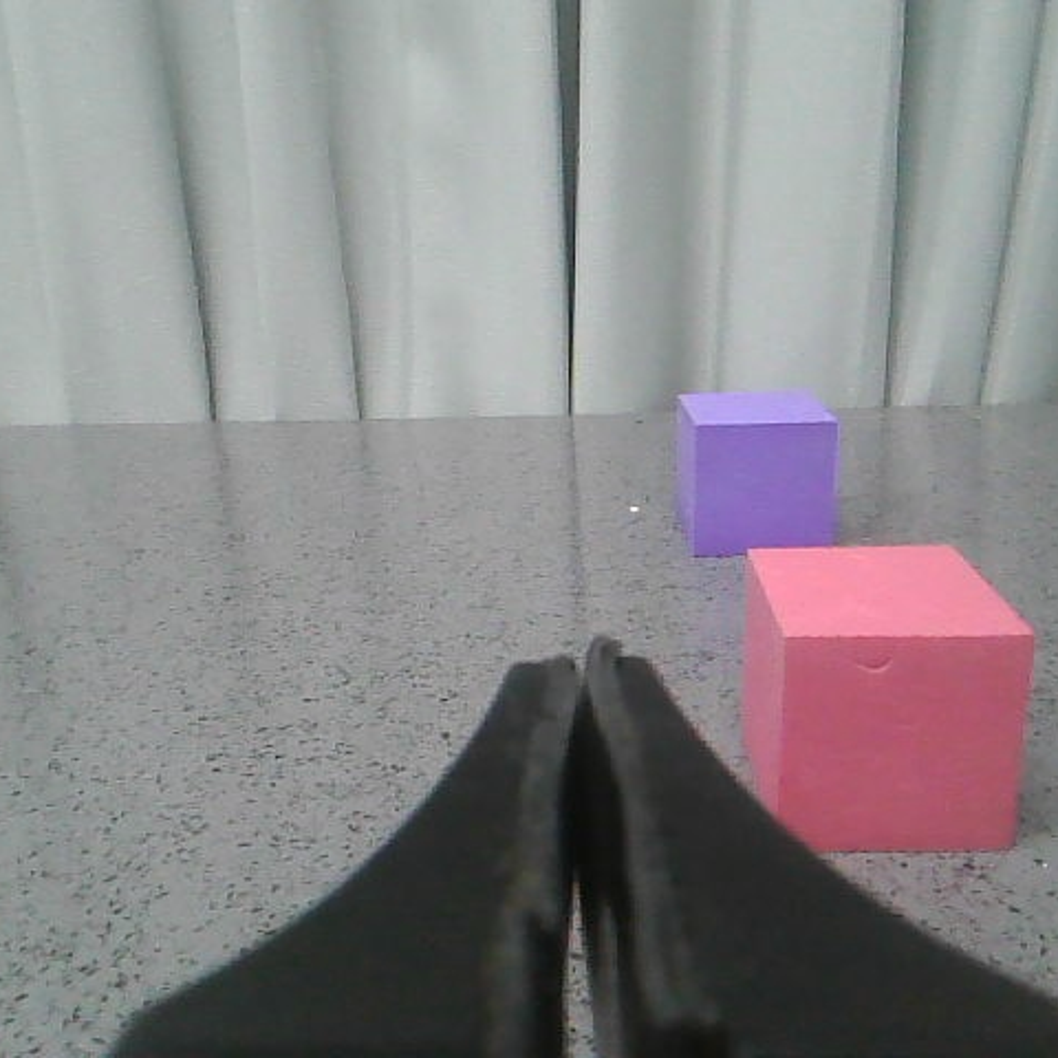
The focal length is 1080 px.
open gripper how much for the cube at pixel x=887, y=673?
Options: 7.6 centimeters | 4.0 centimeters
7.6 centimeters
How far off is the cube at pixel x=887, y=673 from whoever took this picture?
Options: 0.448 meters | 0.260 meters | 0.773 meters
0.260 meters
